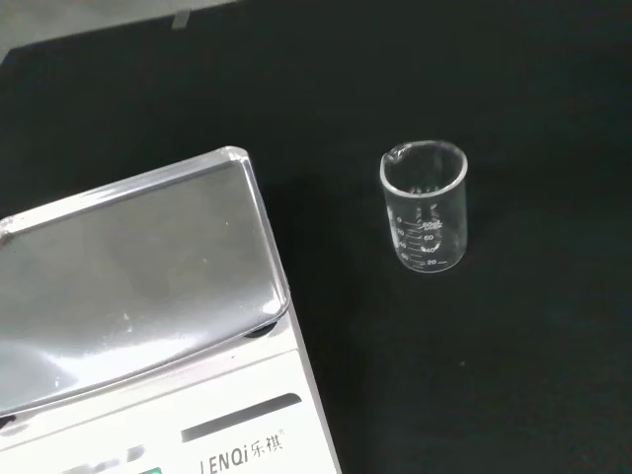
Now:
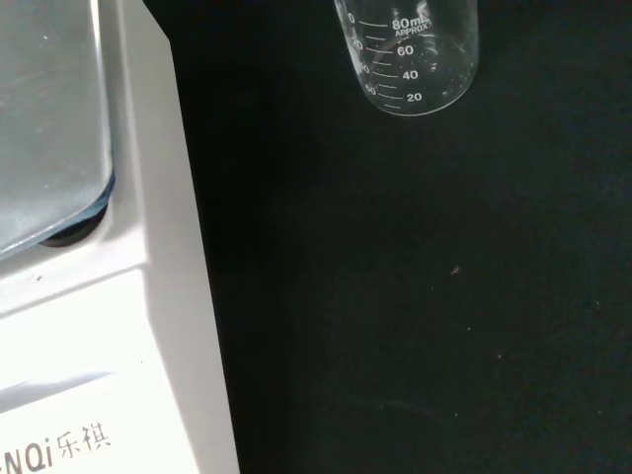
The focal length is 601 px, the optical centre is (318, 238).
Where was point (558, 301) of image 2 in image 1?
[522, 382]
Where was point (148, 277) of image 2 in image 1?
[300, 355]
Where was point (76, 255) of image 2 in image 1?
[257, 343]
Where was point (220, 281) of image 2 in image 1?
[314, 371]
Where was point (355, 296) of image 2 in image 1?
[402, 380]
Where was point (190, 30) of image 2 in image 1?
[279, 214]
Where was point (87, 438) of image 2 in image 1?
[269, 444]
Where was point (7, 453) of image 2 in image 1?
[220, 455]
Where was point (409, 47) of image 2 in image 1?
[431, 236]
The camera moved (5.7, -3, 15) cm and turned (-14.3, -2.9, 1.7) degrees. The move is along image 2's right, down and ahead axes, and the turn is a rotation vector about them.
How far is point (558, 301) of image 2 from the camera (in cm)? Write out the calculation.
Match in image 1: (522, 382)
Lens distortion: small
With the camera's turn undone = (522, 382) rotated by (14.3, 2.9, -1.7) degrees = (553, 224)
Disparity in y = 224 - 301 = -77 px
Pixels from centre = 224 - 238 = -14 px
Depth = (focal length × move down - pixels from centre × move ahead) / disparity = (601 × (-3) - (-14) × 15) / (-77) = (-1803 - (-210)) / (-77) = -1593 / (-77) = 20.7 cm
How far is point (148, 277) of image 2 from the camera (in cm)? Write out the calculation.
Match in image 1: (300, 355)
Lens distortion: small
With the camera's turn undone = (300, 355) rotated by (14.3, 2.9, -1.7) degrees = (332, 204)
Disparity in x = 332 - 148 = 184 px
Pixels from centre = 332 - 318 = 14 px
Depth = (focal length × move right - pixels from centre × move ahead) / disparity = (601 × 5.7 - 14 × 15) / 184 = (3425.7 - 210) / 184 = 3215.7 / 184 = 17.5 cm
